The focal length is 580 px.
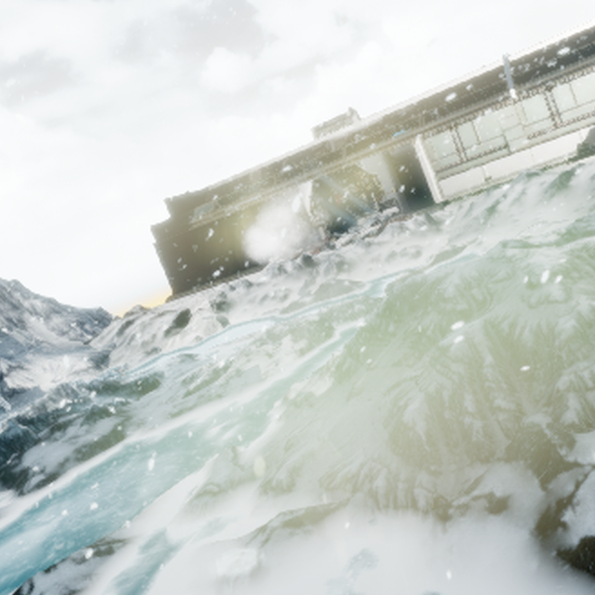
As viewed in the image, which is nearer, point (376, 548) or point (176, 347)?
point (376, 548)

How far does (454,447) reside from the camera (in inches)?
233

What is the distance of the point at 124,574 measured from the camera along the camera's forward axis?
288 inches

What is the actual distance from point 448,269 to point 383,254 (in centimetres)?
1103

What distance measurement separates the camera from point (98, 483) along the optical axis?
36.6 feet

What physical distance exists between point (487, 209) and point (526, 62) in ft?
27.1

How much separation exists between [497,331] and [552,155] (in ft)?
54.0

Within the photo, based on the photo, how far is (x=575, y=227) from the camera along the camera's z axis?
43.7ft

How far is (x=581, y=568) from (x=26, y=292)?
1082 inches

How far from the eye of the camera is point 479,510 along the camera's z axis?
523 centimetres

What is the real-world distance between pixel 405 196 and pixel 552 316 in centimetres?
1764

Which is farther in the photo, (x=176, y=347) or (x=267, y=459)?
(x=176, y=347)

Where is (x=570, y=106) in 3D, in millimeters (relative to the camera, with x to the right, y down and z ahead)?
(9766, -6865, 19460)

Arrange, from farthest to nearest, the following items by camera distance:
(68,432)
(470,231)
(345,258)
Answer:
(345,258), (470,231), (68,432)

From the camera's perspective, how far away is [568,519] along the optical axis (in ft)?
15.0

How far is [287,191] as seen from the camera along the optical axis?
25.4 metres

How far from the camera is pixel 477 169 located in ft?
70.5

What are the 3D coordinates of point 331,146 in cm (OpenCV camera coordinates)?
(161, -711, 2619)

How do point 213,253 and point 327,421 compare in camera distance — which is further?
point 213,253

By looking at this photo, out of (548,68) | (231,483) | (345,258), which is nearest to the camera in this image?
(231,483)

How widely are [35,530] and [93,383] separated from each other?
5.41 meters

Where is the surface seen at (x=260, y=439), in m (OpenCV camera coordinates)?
(-0.54, 2.14, 9.36)

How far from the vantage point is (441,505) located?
5615 mm
